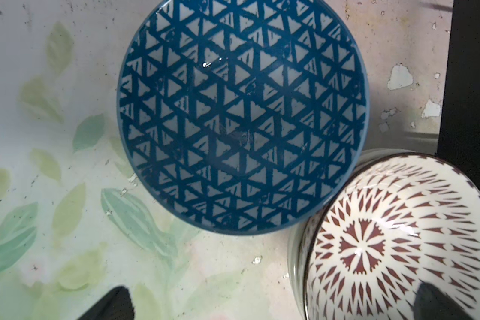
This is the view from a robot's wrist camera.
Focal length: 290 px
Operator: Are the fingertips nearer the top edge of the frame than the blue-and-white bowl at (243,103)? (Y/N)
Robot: N
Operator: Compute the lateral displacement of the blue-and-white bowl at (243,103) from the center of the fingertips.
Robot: Left: 18 millimetres
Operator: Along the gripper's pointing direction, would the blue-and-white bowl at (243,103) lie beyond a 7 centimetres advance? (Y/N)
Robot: Y
